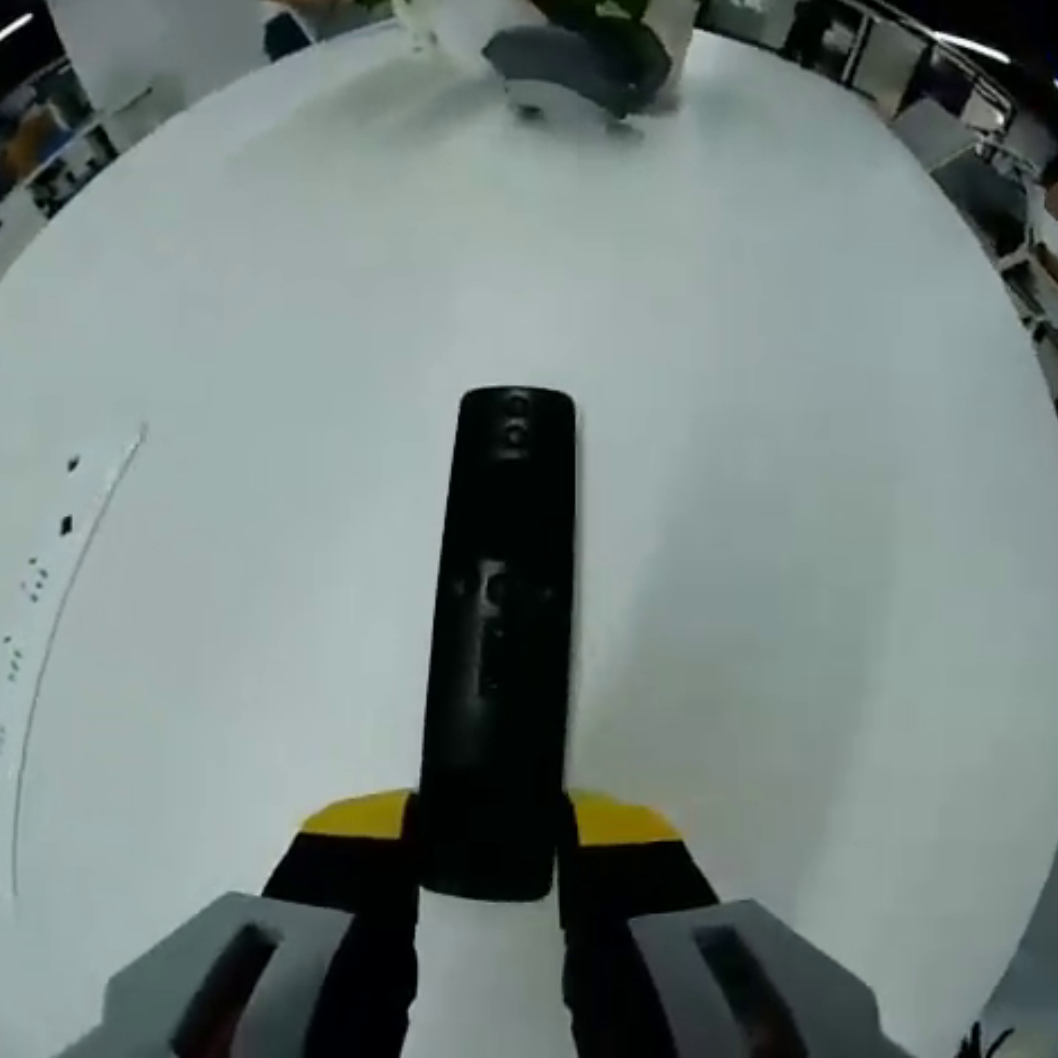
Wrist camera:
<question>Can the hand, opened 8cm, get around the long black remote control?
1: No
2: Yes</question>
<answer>2</answer>
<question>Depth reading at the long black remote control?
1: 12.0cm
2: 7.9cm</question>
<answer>1</answer>
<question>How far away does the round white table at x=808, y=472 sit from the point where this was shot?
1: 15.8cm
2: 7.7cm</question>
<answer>1</answer>
